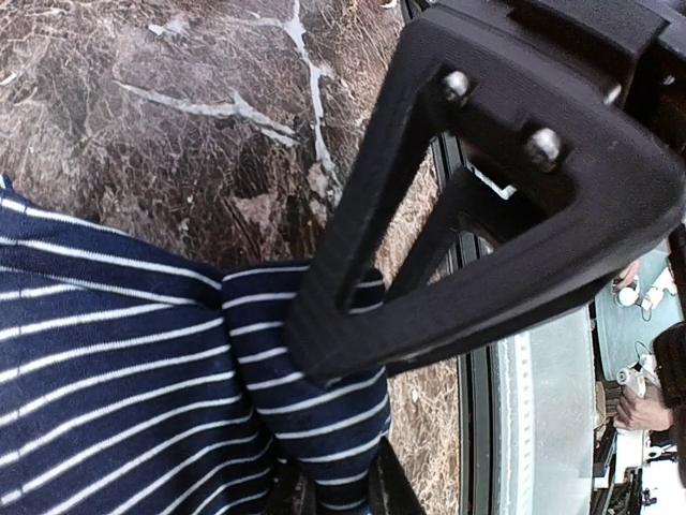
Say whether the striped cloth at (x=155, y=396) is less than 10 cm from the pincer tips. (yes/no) Yes.
